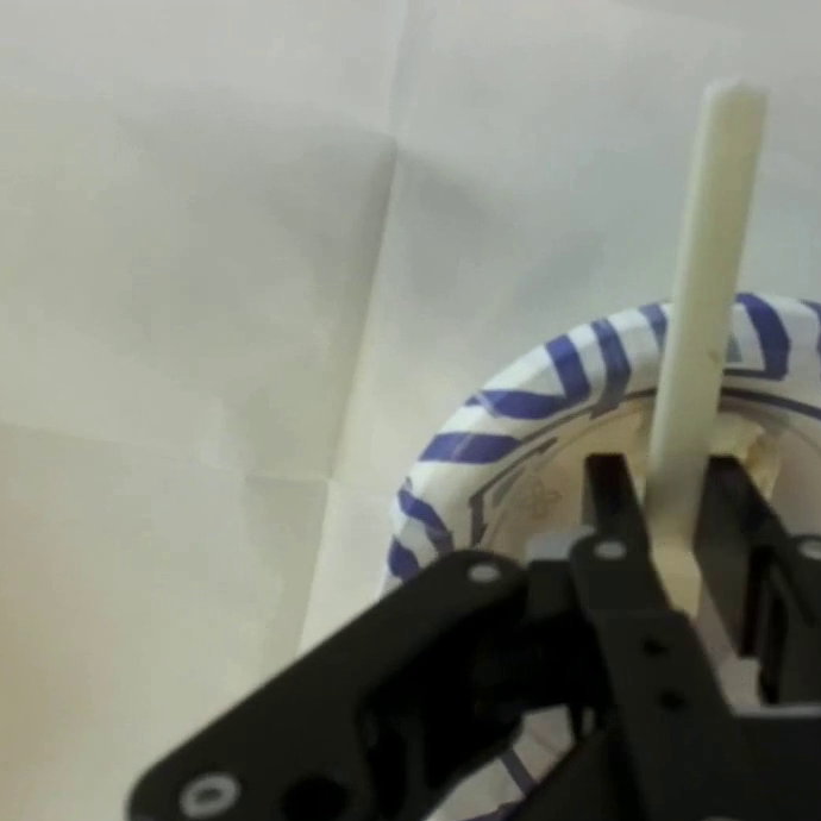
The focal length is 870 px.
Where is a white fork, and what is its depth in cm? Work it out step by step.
Pixel: (697, 340)
Edge pixels: (665, 341), (726, 350)
Span in the image = sqrt((726 - 665)**2 + (350 - 341)**2) = 62 px
Actual span ~ 1.1 cm
Distance = focal length * actual span / span in the image = 870 * 1.1 / 62 = 15.4 cm
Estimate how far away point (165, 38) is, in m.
0.18
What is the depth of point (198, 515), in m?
0.20
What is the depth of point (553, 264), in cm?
19.9
